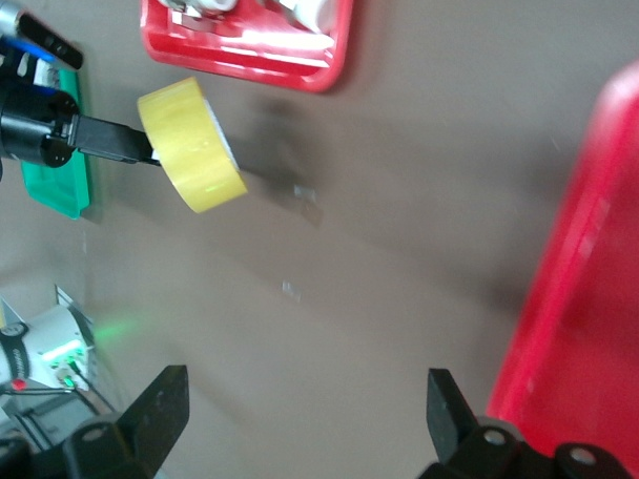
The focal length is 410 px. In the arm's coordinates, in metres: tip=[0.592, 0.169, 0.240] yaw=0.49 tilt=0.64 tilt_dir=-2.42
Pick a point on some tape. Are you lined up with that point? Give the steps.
Tape: at (194, 142)
Where the gripper would land if it went straight down: (487, 238)
Gap right in the picture ≈ -0.199 m
Gap up in the picture ≈ 0.086 m
Picture right, in the arm's axes = (cos(yaw), sin(yaw)) = (cos(0.49), sin(0.49)) = (0.882, 0.471)
Picture up, in the arm's axes = (-sin(yaw), cos(yaw)) = (-0.471, 0.882)
Move = gap right × picture right + gap up × picture up = -0.199 × (0.882, 0.471) + 0.086 × (-0.471, 0.882) = (-0.216, -0.018) m
Target = tip + move = (0.592, 0.169) + (-0.216, -0.018) = (0.376, 0.151) m
Length of the move = √((-0.216)² + (-0.018)²) = 0.217 m
Lined up (within 0.02 m)? 0.217 ≥ 0.02, so no
